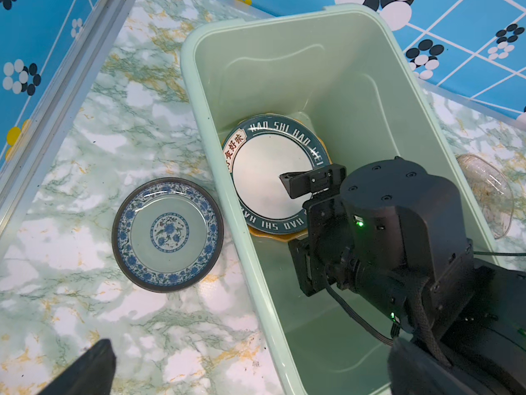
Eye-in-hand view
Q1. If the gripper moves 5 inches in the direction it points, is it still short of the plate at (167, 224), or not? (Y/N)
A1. Y

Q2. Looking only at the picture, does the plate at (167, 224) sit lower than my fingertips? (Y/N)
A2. N

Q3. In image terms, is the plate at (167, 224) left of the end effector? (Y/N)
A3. Y

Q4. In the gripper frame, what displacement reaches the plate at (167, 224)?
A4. left 4.6 inches, down 5.3 inches and forward 11.4 inches

